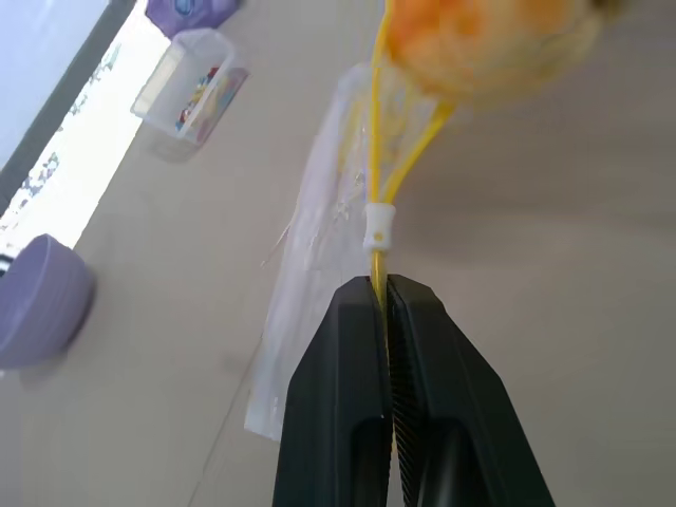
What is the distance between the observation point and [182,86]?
39.5cm

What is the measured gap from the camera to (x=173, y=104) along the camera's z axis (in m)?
0.40

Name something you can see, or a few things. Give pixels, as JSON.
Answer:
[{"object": "clear plastic bag", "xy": [316, 275]}]

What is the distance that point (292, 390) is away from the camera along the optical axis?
0.213ft

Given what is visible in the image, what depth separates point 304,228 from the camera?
21.9 centimetres

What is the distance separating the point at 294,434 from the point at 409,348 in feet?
0.07

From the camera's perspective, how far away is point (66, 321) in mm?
364

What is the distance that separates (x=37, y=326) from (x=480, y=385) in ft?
1.29

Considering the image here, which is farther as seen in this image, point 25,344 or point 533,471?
point 25,344

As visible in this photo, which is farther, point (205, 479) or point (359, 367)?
point (205, 479)

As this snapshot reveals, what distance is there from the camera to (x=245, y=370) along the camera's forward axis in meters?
0.21

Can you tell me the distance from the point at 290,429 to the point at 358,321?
0.071 ft

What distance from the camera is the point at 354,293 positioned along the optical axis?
0.274 feet

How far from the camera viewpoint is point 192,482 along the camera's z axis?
8.19 inches

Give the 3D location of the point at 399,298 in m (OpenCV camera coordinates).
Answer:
(0.012, 0.008, 0.080)

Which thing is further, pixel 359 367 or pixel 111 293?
pixel 111 293

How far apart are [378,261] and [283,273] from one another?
0.431 feet

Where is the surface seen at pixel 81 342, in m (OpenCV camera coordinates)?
(-0.220, 0.073, 0.352)
